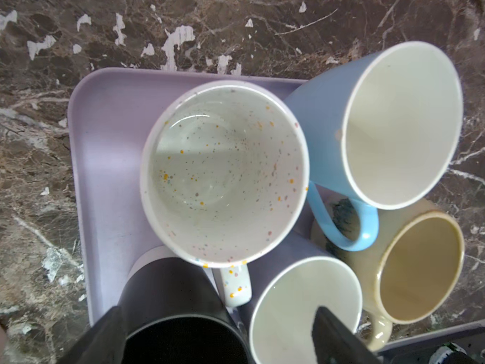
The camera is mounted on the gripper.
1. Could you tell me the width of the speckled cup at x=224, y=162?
around 8.8 cm
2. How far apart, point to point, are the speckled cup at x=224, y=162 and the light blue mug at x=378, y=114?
around 12.2 cm
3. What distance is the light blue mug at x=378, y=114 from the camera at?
around 17.5 cm
